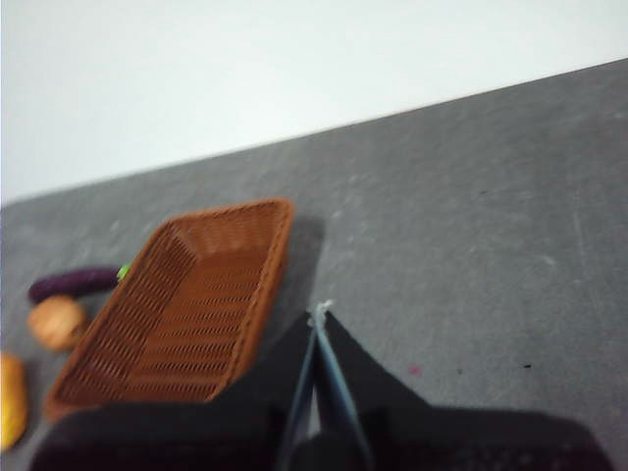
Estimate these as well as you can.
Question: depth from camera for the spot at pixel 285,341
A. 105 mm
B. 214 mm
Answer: A

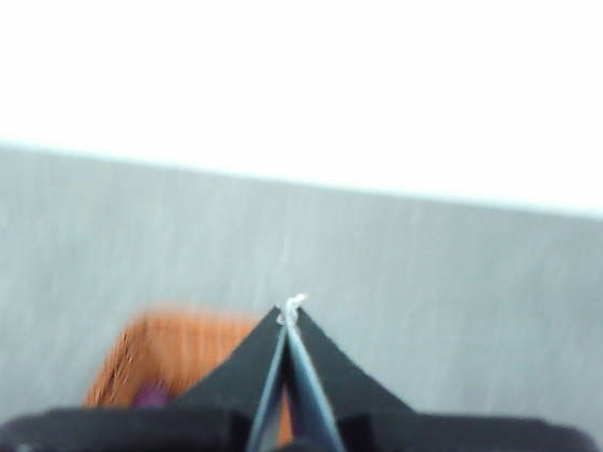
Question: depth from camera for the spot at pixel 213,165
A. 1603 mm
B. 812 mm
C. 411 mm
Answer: B

